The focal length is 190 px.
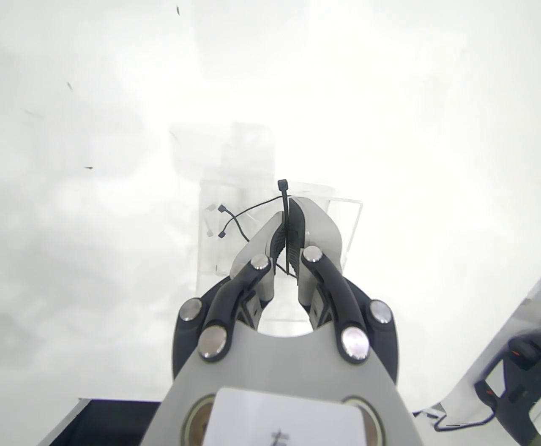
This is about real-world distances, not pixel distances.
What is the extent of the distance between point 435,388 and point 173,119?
442 millimetres

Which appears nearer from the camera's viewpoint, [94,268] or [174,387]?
[174,387]

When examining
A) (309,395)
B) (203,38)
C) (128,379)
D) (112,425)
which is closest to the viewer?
(309,395)

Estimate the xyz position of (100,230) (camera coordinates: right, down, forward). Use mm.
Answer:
(-139, 16, 140)

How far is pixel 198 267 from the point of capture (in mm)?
160

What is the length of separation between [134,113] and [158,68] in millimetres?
31

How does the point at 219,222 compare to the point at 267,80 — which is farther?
the point at 219,222

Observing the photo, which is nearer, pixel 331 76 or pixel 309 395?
pixel 309 395

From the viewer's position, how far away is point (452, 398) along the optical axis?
144.7cm

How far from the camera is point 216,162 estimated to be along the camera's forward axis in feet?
0.44

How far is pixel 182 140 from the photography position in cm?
12.8

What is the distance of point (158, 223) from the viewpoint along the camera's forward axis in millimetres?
144

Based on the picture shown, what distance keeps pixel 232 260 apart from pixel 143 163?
0.10 meters

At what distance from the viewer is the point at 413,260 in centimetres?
18.7

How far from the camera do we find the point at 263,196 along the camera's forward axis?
14.7 centimetres

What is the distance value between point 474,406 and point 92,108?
276.7 centimetres

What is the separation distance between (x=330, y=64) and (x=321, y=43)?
1.3cm

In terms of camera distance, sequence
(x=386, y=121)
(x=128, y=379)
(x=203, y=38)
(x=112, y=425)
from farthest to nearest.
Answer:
(x=112, y=425) > (x=128, y=379) > (x=386, y=121) > (x=203, y=38)

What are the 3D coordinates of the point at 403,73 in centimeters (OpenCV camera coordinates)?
(8.1, -9.4, 13.1)

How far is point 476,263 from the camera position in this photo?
198 mm

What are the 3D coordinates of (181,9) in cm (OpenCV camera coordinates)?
(-6.0, -11.3, 10.7)

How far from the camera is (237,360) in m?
0.06

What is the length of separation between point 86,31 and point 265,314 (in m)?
0.24
